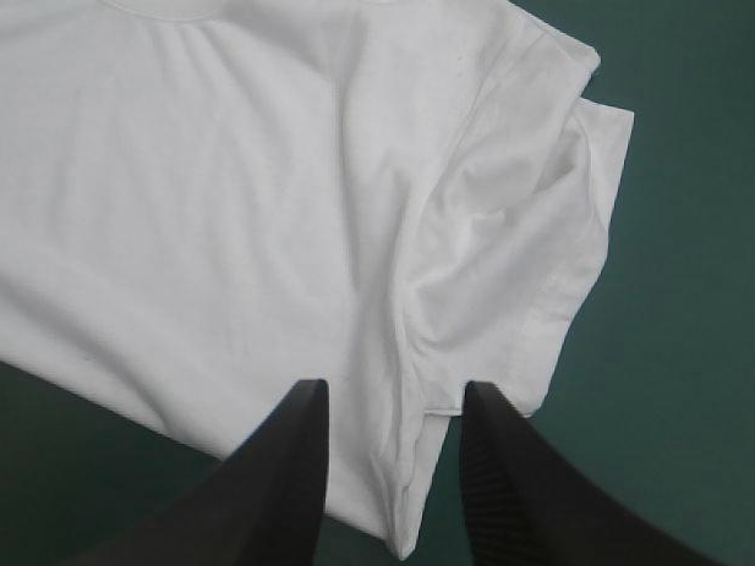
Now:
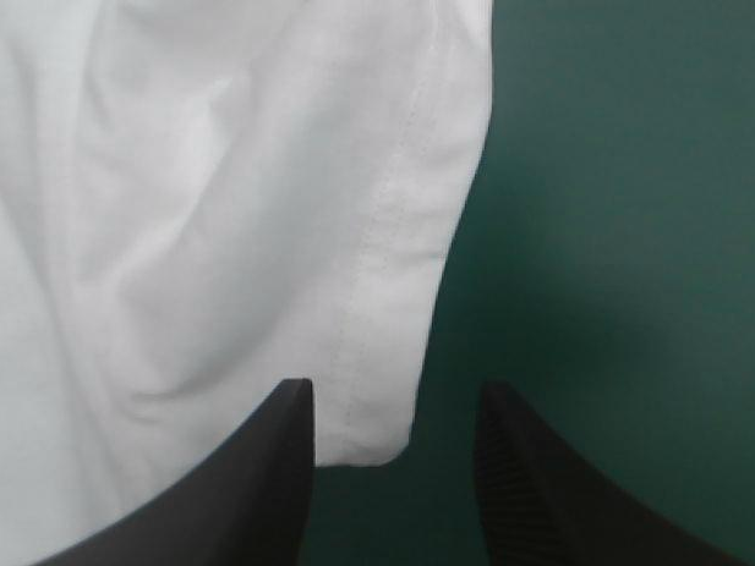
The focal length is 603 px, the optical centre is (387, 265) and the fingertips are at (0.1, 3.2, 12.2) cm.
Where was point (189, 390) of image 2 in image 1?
[442, 345]
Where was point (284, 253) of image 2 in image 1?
[498, 295]
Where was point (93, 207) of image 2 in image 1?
[424, 248]
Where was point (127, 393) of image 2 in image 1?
[418, 336]
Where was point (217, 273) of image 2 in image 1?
[472, 292]
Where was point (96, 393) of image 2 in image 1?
[401, 332]
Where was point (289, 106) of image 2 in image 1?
[530, 228]
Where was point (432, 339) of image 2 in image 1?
[558, 359]
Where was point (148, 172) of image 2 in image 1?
[449, 241]
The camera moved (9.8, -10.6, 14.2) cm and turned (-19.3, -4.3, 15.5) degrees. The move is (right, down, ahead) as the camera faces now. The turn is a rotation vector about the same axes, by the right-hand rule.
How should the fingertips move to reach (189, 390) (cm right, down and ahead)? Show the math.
In image 1: (442, 345)
Lens distortion: small
Without the rotation = (442, 345) rotated by (19.3, 4.3, -15.5) degrees = (481, 117)
Parallax in x = 481 - 189 = 292 px
Pixels from centre = 481 - 387 = 94 px
Depth = (focal length * move right - pixels from centre * move ahead) / parallax = (603 * 9.8 - 94 * 14.2) / 292 = (5909.4 - 1334.8) / 292 = 4574.6 / 292 = 15.7 cm
Right of the camera = (x - centre x) * depth / focal length = (189 - 387) * 15.7 / 603 = -5.2 cm
Down from the camera = (y - centre y) * depth / focal length = (390 - 265) * 15.7 / 603 = 3.3 cm
From the fingertips = (right, down, depth) - fingertips = (-5.2, 3.3, 15.7) - (0.1, 3.2, 12.2) = (-5.3, 0.1, 3.5) cm
Would the fingertips close on that exact spot? no
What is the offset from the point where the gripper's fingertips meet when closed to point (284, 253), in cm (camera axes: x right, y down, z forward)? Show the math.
In image 1: (498, 295)
Lens distortion: small
Without the rotation = (498, 295) rotated by (19.3, 4.3, -15.5) degrees = (528, 48)
Parallax in x = 528 - 284 = 244 px
Pixels from centre = 528 - 387 = 141 px
Depth = (focal length * move right - pixels from centre * move ahead) / parallax = (603 * 9.8 - 141 * 14.2) / 244 = (5909.4 - 2002.2) / 244 = 3907.2 / 244 = 16.0 cm
Right of the camera = (x - centre x) * depth / focal length = (284 - 387) * 16.0 / 603 = -2.7 cm
Down from the camera = (y - centre y) * depth / focal length = (253 - 265) * 16.0 / 603 = -0.3 cm
From the fingertips = (right, down, depth) - fingertips = (-2.7, -0.3, 16.0) - (0.1, 3.2, 12.2) = (-2.8, -3.5, 3.8) cm
Would the fingertips close on that exact spot? no
